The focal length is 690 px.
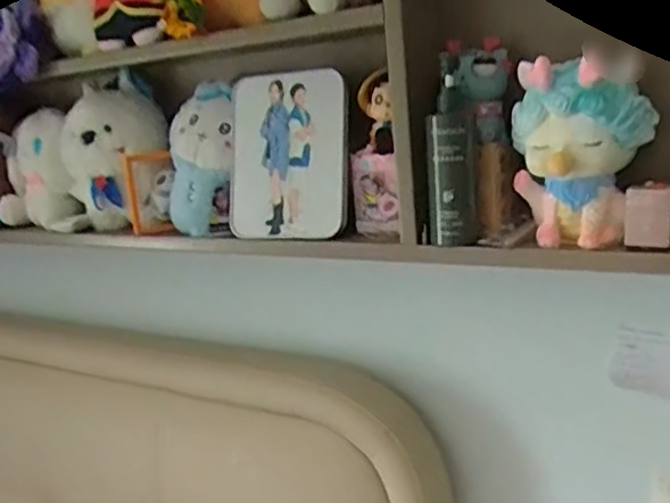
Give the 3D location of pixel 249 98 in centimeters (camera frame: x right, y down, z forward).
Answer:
(-10.2, -18.3, 82.2)

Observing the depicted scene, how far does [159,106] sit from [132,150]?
0.080 m

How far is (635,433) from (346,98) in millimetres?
513

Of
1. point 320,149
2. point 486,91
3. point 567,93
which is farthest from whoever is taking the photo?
point 320,149

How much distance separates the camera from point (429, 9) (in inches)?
28.48

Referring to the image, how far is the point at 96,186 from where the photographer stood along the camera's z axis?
971 mm

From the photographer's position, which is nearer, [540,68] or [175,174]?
[540,68]

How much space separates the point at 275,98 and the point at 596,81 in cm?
36.2

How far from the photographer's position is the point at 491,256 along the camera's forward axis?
2.330 ft

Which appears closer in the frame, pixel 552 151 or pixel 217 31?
pixel 552 151

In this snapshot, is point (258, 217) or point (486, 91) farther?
point (258, 217)

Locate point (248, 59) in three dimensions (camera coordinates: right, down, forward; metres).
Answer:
(-0.119, -0.263, 0.946)

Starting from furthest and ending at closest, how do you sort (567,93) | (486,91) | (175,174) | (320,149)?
(175,174) > (320,149) > (486,91) > (567,93)

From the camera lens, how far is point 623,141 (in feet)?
2.054

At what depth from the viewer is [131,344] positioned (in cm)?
135.9

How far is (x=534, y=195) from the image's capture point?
0.689m

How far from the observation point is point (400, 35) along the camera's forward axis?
2.211ft

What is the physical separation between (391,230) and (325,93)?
0.569 feet

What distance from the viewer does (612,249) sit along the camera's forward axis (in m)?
0.653

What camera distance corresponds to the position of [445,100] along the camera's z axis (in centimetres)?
68.0

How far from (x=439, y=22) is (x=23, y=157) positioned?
69.2cm

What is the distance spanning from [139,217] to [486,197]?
1.618 ft

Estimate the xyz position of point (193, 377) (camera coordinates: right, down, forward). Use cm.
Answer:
(-28.1, 25.0, 137.0)
